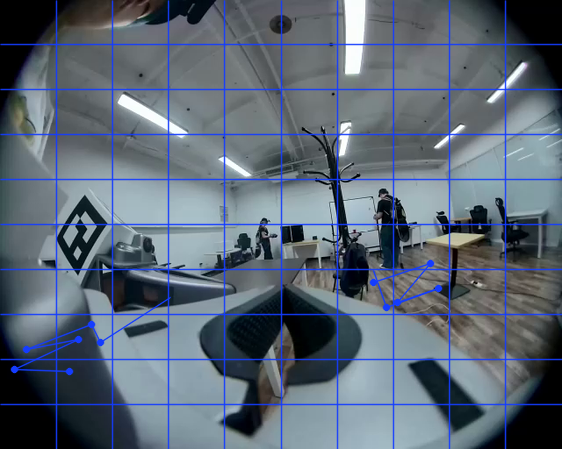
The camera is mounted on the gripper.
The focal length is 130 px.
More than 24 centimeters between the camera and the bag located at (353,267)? yes
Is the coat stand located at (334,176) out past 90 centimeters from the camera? no
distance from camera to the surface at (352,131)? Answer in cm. 305 centimeters
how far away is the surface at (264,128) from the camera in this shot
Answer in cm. 273 centimeters
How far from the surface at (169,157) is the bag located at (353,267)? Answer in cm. 405 centimeters
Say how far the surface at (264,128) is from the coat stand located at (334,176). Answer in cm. 291 centimeters
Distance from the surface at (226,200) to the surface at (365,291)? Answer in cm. 490 centimeters
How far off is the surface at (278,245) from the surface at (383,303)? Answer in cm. 327 centimeters
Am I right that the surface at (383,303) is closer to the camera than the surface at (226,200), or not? yes
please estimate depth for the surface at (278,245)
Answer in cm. 423 centimeters
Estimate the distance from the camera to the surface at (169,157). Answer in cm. 247 centimeters
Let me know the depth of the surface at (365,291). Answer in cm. 173 centimeters
